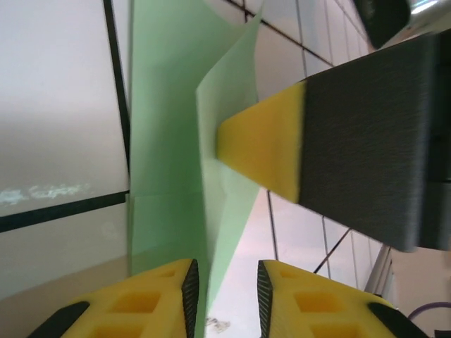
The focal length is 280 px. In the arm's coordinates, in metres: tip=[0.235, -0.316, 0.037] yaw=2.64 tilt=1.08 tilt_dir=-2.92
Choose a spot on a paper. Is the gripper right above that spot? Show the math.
Paper: at (190, 203)
Going straight down, the gripper lands at: (166, 263)
Gap right in the image ≈ 0.012 m
Gap up in the image ≈ 0.024 m
Image right, in the arm's axes = (cos(yaw), sin(yaw)) = (cos(2.64), sin(2.64)) = (-0.877, 0.481)
Image up, in the arm's axes = (-sin(yaw), cos(yaw)) = (-0.481, -0.877)
Move = gap right × image right + gap up × image up = 0.012 × (-0.877, 0.481) + 0.024 × (-0.481, -0.877) = (-0.022, -0.015) m
New position = tip + move = (0.235, -0.316) + (-0.022, -0.015) = (0.213, -0.331) m
Distance to move = √((-0.022)² + (-0.015)²) = 0.027 m
Lined up (within 0.02 m)? 0.027 ≥ 0.02, so no
